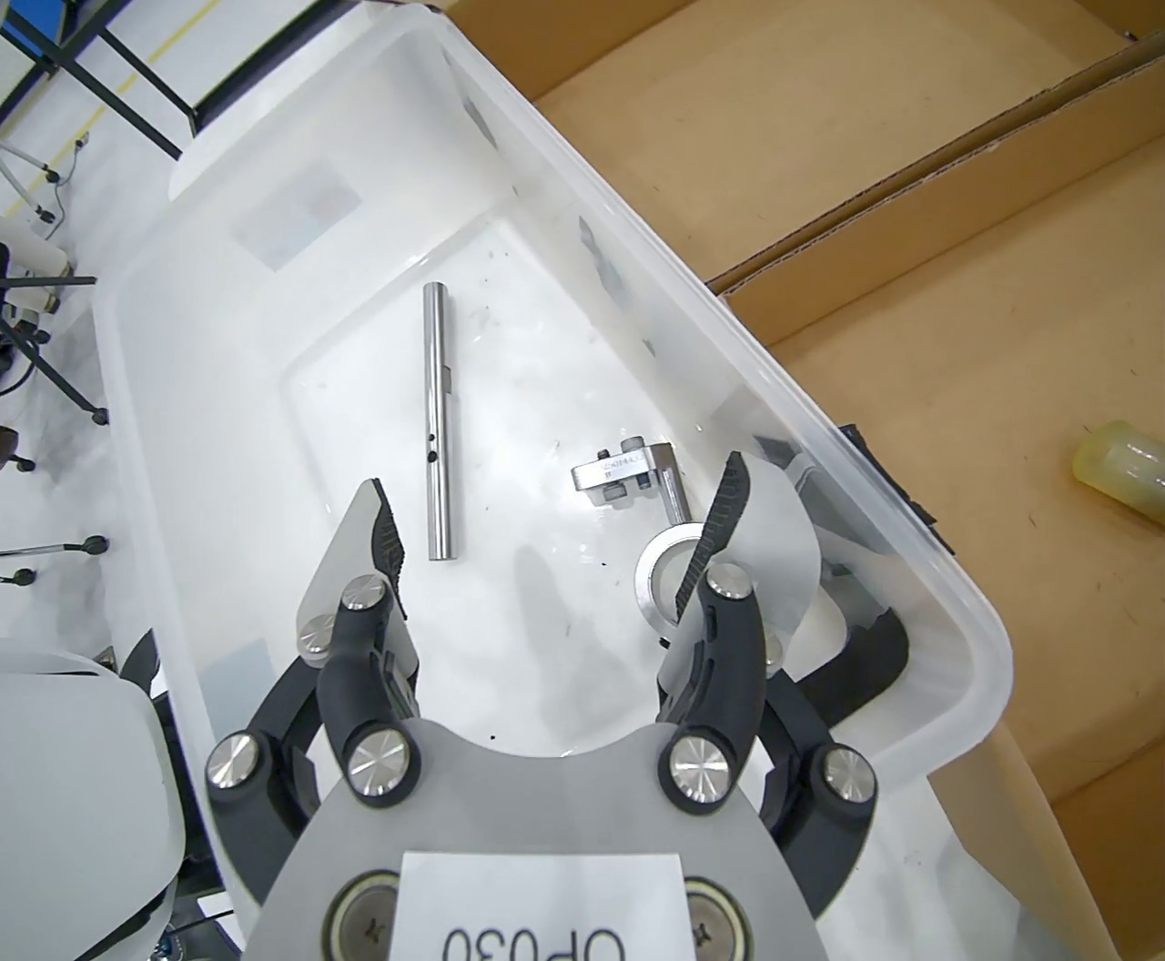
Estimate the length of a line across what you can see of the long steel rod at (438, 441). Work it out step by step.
Physical span ~ 15.2 cm
Endpoints: (435, 282), (441, 560)
Span in the image = sqrt((441 - 435)**2 + (560 - 282)**2) = 278 px
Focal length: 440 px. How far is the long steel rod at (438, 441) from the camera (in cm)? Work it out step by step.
Depth = focal length * physical span / span in the image = 440 * 15.2 / 278 = 24.1 cm
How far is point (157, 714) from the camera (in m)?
0.289
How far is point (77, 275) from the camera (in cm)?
175.8
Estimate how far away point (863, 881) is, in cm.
14.4
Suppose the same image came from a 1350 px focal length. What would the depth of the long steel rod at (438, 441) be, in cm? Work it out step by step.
Depth = focal length * physical span / span in the image = 1350 * 15.2 / 278 = 73.8 cm
